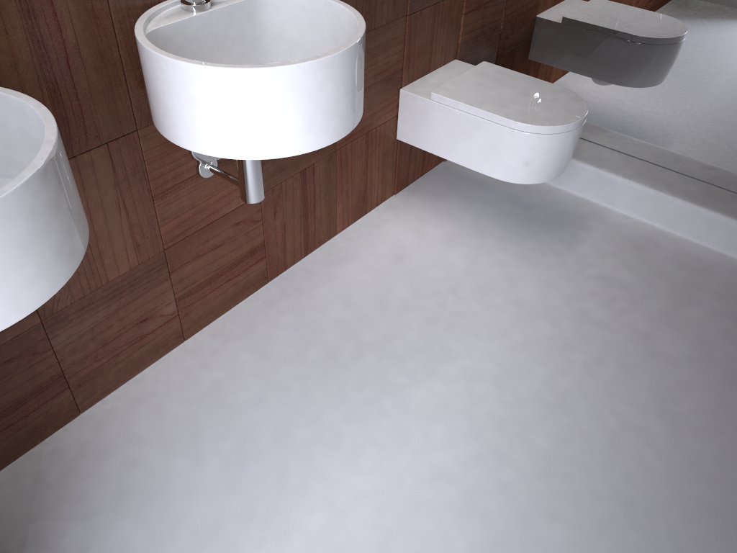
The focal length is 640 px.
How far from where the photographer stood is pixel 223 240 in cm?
168

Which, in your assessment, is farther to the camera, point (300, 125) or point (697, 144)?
point (697, 144)

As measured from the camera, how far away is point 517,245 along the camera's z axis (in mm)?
2111

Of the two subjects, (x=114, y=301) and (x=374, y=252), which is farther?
(x=374, y=252)

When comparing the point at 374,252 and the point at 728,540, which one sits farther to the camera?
the point at 374,252

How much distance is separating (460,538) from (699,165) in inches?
61.5

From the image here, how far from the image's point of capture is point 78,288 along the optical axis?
138 cm

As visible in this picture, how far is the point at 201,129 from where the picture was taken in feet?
3.58

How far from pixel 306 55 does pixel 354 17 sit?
0.20 meters

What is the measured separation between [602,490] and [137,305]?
116 centimetres

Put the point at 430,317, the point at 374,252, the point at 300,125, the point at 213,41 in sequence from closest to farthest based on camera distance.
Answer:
the point at 300,125, the point at 213,41, the point at 430,317, the point at 374,252

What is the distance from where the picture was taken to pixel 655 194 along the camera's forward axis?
216 cm

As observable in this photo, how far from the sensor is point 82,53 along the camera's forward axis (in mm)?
1155

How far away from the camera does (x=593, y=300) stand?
75.4 inches

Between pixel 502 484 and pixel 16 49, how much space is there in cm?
128

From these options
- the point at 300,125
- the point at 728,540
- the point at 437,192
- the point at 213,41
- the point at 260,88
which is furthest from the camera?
the point at 437,192

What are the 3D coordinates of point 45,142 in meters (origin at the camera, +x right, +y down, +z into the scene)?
(-0.41, -0.17, 0.82)

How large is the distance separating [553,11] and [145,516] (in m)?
2.02

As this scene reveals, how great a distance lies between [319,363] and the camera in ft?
5.56

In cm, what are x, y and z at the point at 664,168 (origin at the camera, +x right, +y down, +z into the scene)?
(105, -38, 226)

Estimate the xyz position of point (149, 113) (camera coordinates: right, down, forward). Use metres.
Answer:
(-0.45, -0.34, 1.32)

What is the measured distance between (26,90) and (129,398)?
2.59 feet

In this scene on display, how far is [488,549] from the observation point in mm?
1326
